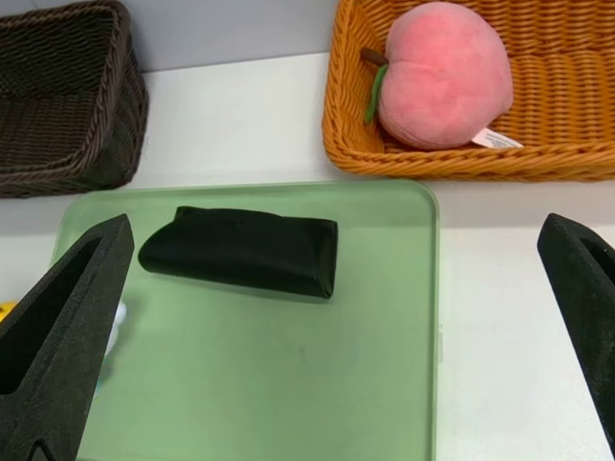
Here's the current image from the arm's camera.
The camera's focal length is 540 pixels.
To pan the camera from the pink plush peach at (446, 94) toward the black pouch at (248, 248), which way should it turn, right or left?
left
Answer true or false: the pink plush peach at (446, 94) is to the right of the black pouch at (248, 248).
true
